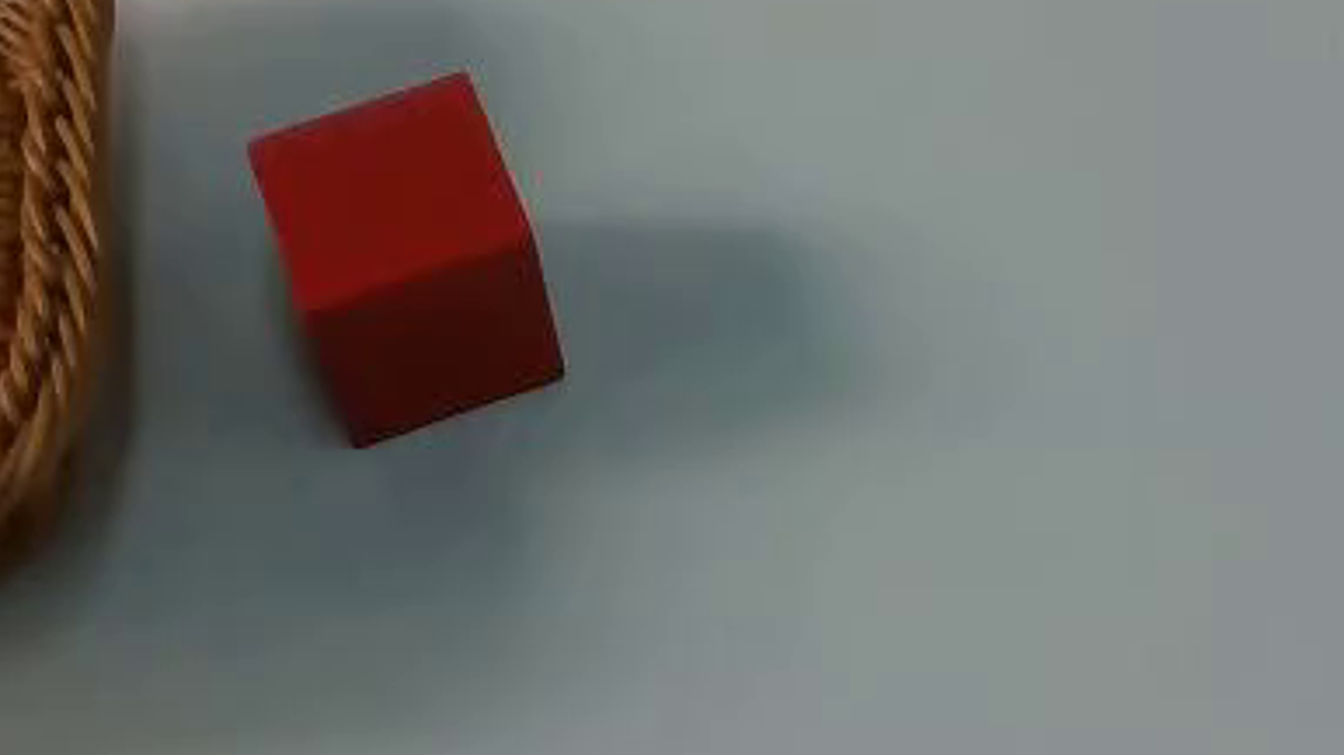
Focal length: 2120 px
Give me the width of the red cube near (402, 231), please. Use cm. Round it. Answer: 5 cm
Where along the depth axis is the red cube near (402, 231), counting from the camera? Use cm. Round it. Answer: 42 cm
